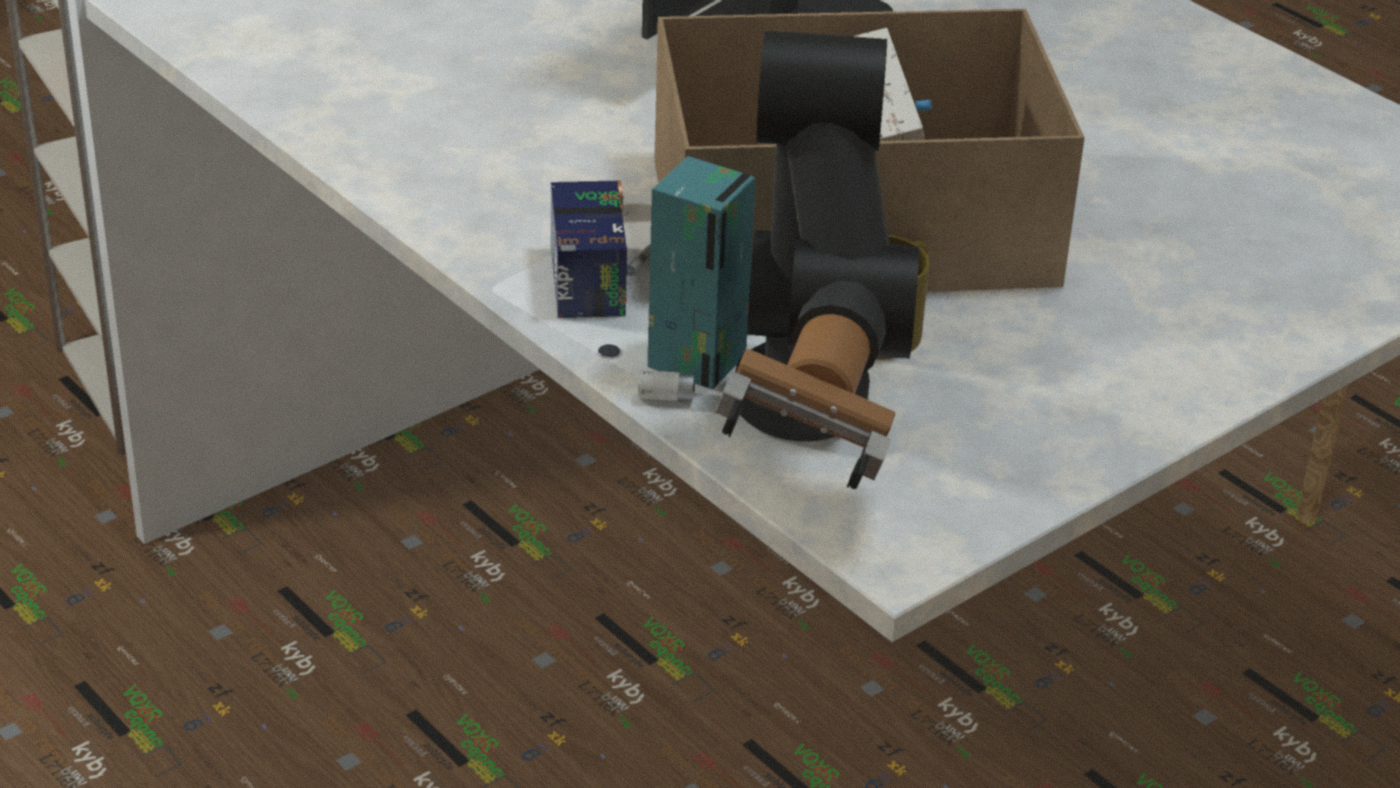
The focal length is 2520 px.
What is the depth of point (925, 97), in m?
2.630
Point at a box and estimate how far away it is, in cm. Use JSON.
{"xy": [588, 249], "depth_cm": 236.3}
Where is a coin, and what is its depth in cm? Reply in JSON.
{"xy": [609, 351], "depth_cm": 236.1}
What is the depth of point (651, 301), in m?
2.300
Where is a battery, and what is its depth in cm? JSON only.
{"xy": [666, 385], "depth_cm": 228.8}
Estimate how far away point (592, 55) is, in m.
2.826
